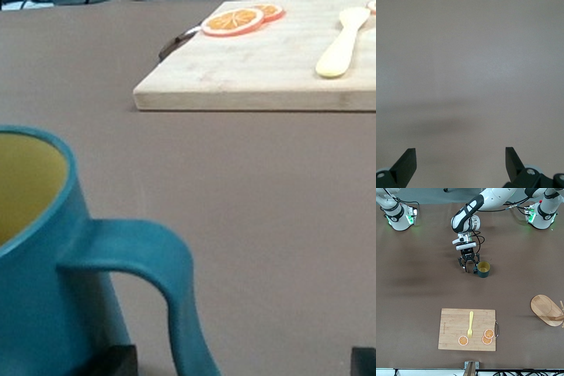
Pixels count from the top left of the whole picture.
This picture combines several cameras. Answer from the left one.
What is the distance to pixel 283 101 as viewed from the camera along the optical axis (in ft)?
1.213

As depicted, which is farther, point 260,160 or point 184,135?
point 184,135

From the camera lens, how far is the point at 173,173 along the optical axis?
330 millimetres

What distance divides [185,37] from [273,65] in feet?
0.494

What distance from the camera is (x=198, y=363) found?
15.2 cm

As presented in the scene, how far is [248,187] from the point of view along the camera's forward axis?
30.1 centimetres

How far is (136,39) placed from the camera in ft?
1.876

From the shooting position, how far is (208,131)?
1.211 feet

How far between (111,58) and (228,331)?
1.235ft

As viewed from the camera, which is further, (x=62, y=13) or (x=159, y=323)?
(x=62, y=13)

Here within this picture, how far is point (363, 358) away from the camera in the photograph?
0.142 meters

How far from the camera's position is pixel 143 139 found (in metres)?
0.375

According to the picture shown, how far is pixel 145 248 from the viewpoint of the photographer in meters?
0.133

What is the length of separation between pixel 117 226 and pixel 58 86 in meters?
0.378

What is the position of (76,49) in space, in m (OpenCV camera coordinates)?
(-0.111, -0.140, 0.575)

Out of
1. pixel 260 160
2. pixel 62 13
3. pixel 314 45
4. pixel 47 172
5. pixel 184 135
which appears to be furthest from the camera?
pixel 62 13

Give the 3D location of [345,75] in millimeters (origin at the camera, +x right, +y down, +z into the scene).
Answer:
(109, -79, 367)

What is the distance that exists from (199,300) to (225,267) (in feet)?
0.072

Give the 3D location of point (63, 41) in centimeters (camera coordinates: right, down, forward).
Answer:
(-13.0, -15.7, 60.7)

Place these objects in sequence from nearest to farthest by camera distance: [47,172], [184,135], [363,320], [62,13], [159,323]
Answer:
[47,172]
[363,320]
[159,323]
[184,135]
[62,13]

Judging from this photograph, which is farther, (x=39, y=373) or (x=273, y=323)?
(x=273, y=323)

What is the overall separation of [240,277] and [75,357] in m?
0.112

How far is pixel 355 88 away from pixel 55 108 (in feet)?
0.772
